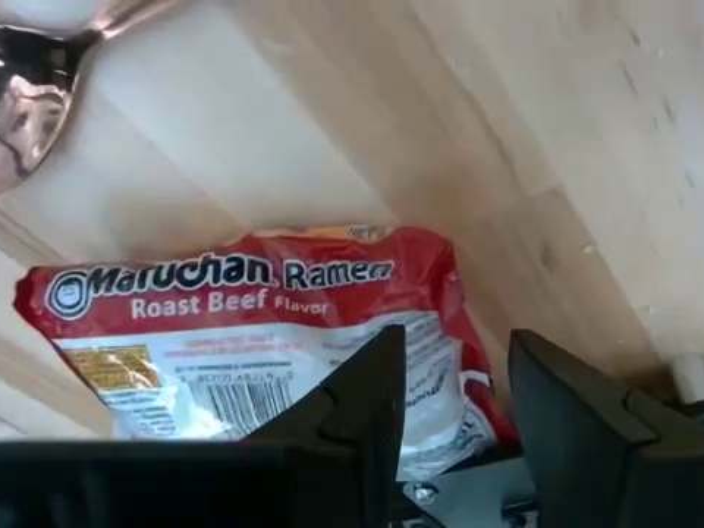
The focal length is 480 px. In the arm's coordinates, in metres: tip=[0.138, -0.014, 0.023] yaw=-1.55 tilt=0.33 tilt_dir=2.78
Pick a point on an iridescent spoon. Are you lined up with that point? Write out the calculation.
Iridescent spoon: at (12, 65)
Going straight down, the gripper lands at: (466, 287)
Offset right in the picture: about -0.114 m
Offset up in the picture: about 0.049 m
Picture right, in the arm's axes = (cos(yaw), sin(yaw)) = (cos(-1.55), sin(-1.55)) = (0.021, -1.000)
Picture up, in the arm's axes = (-sin(yaw), cos(yaw)) = (1.000, 0.021)
Move = offset right * picture right + offset up * picture up = -0.114 * (0.021, -1.000) + 0.049 * (1.000, 0.021) = (0.047, 0.115) m
Target = tip + move = (0.138, -0.014) + (0.047, 0.115) = (0.185, 0.101) m
Distance to move = sqrt(0.047^2 + 0.115^2) = 0.124 m
Lined up (within 0.02 m)? 0.124 >= 0.02, so no
